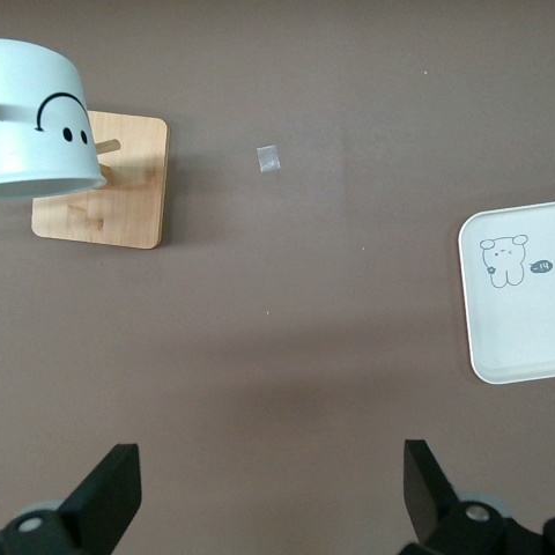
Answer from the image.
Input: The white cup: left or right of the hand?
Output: left
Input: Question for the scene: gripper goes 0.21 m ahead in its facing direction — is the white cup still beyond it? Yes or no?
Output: no
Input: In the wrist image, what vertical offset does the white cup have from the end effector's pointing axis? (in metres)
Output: 0.151 m up
